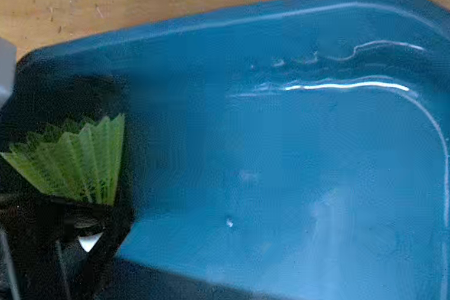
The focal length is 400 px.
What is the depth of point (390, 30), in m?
0.13
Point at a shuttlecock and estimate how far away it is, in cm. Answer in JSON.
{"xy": [66, 159], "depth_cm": 21.5}
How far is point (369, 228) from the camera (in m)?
0.17
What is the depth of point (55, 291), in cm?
15.6
